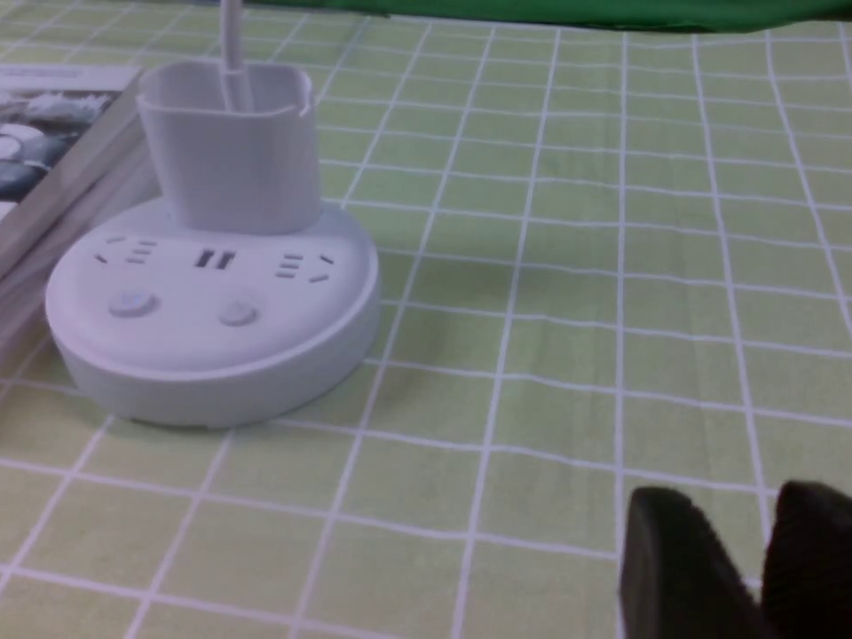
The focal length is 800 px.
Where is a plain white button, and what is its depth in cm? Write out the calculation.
Position in the image: (132, 303)
Edges: (109, 303), (156, 303)
Size in pixels = 156 - 109 = 47 px
Real size: about 1.8 cm
Distance = focal length * real size / size in pixels = 800 * 1.8 / 47 = 30.6 cm
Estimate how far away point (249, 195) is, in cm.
33.7
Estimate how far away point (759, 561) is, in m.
0.260
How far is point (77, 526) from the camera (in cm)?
26.9
